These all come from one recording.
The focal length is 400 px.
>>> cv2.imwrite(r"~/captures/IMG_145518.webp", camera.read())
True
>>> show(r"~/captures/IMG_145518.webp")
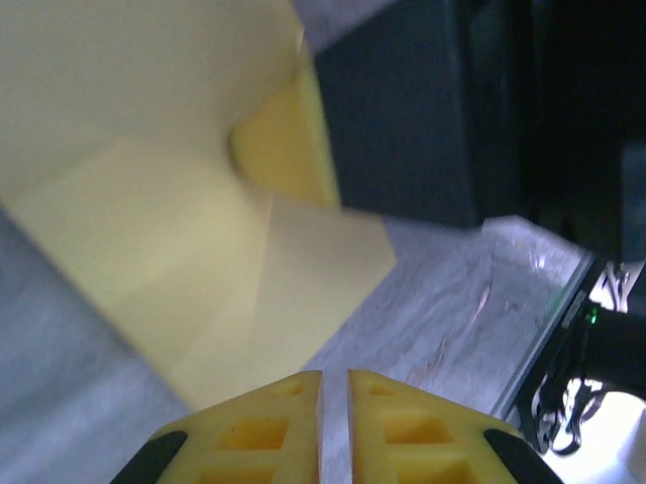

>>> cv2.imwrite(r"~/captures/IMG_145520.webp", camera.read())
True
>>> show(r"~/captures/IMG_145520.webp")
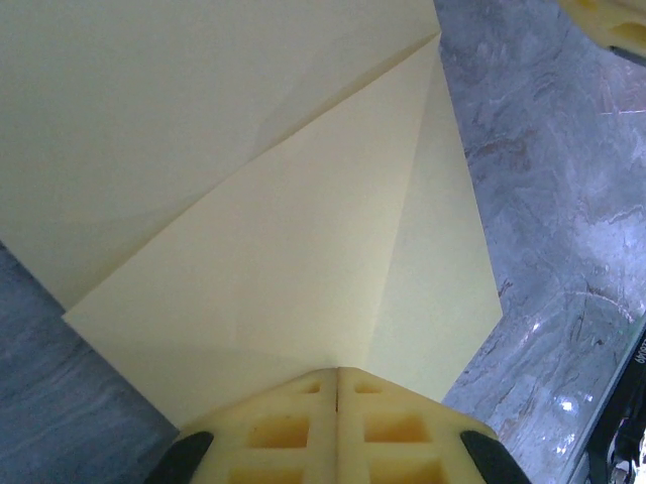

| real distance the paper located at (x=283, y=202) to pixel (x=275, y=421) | 1.6 inches |
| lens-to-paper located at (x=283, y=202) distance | 3.0 inches |
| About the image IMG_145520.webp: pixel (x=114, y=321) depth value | 2.4 inches |
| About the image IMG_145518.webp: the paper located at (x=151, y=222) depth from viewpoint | 4.2 inches |
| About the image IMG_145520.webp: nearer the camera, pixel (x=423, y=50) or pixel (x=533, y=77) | Pixel (x=423, y=50) |
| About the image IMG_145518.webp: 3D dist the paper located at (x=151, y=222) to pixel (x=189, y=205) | 0.4 inches |
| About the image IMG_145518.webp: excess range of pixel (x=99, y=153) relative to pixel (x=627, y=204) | 1.0 inches |
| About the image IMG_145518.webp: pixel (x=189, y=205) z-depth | 4.5 inches |
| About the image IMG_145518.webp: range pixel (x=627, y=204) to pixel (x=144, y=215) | 4.3 inches |
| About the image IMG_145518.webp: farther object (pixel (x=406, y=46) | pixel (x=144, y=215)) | Pixel (x=144, y=215) |
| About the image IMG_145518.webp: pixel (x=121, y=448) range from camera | 4.3 inches |
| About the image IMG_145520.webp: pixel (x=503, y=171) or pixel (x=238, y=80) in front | Pixel (x=238, y=80) |
